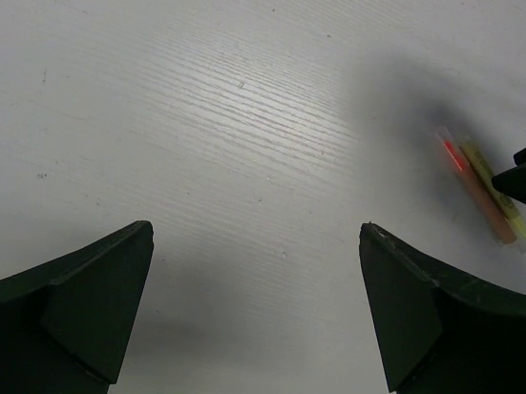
the highlighters seen at 485,199 lateral position vs fingertips = Right: 17.8 centimetres
the highlighters seen at 485,199 ahead of fingertips along the approach axis = 10.1 centimetres
